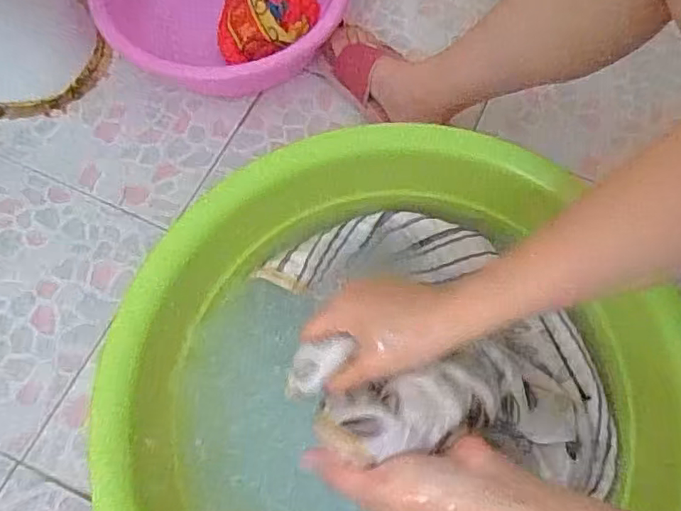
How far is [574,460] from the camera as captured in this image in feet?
1.598

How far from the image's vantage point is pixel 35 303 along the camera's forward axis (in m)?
0.692

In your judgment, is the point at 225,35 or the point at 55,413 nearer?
the point at 55,413

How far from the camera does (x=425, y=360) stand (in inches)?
15.68

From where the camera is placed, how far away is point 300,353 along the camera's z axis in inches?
16.51

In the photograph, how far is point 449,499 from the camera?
0.347m

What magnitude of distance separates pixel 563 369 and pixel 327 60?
0.495 meters

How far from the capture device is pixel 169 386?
1.682 feet

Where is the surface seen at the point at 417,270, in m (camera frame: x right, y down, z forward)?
(0.081, 0.015, 0.581)

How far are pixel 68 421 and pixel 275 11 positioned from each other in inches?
22.31

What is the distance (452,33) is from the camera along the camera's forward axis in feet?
2.723

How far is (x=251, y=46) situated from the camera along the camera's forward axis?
77.0 cm

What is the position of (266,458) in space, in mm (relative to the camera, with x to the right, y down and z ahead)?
(-64, 180, 512)

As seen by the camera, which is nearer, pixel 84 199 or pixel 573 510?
pixel 573 510

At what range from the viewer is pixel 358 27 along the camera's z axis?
799mm

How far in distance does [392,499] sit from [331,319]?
12.8 cm

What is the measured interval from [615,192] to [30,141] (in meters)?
0.729

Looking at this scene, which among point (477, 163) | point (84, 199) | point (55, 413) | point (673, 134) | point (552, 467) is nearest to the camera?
point (673, 134)

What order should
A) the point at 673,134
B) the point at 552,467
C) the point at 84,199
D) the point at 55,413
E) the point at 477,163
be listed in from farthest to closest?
the point at 84,199, the point at 55,413, the point at 477,163, the point at 552,467, the point at 673,134

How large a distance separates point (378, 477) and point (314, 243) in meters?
0.266

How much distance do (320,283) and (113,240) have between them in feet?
0.992

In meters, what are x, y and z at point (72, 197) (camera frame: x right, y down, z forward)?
(-0.338, -0.075, 0.743)
